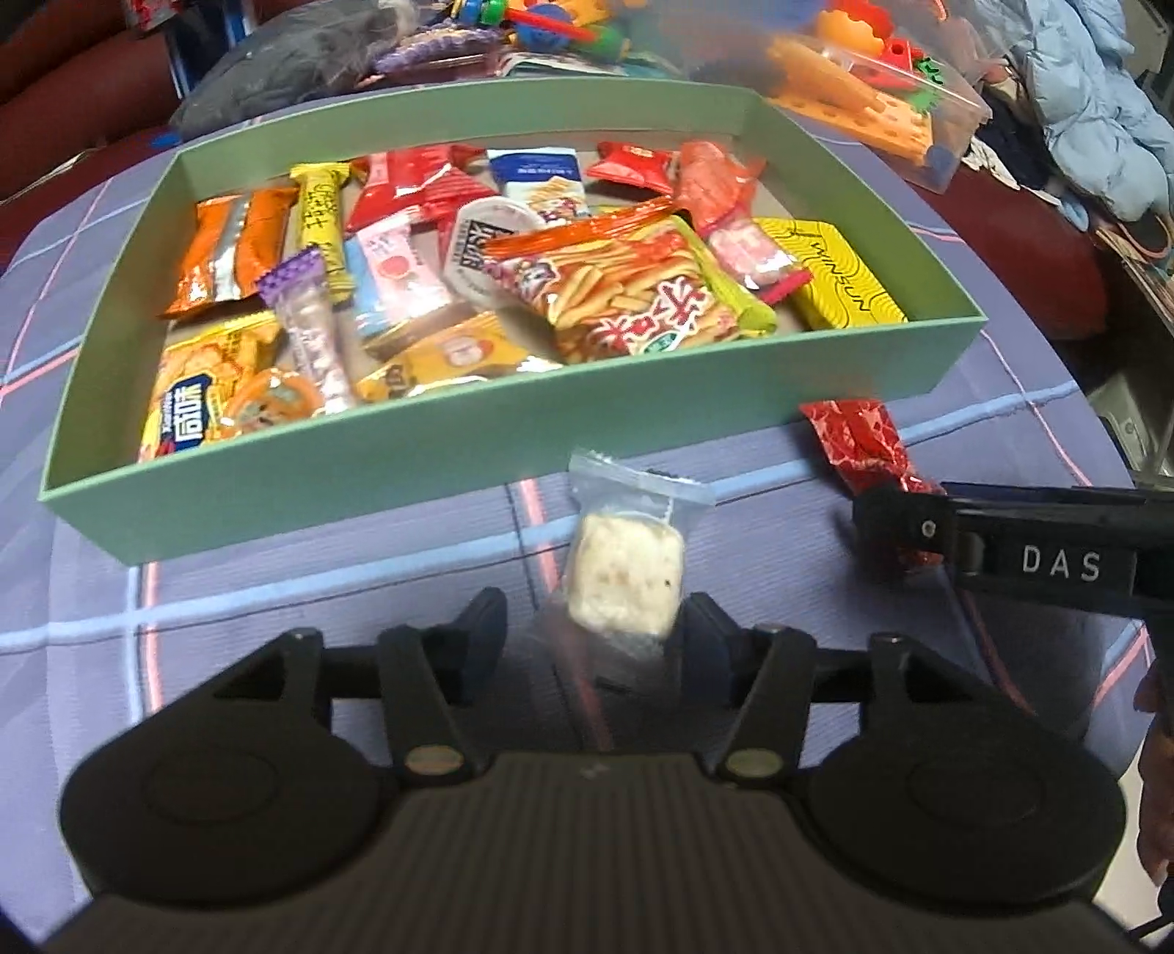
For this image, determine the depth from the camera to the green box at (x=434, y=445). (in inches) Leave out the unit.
6.2
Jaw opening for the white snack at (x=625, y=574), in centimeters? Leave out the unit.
3.4
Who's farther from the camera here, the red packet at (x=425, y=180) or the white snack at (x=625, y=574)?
red packet
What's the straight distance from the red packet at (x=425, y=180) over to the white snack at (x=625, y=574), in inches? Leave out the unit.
8.7
